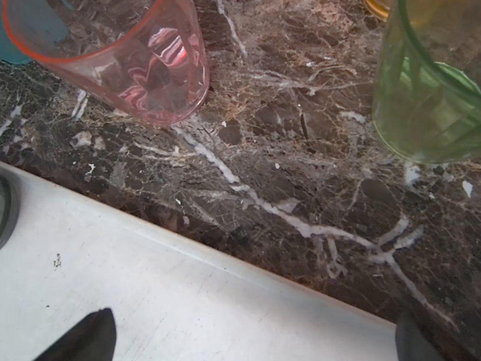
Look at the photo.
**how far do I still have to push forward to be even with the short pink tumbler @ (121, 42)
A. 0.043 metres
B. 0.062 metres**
B

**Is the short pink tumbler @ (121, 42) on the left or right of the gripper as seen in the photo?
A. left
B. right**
A

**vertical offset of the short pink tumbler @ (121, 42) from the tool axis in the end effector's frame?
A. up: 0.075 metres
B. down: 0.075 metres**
A

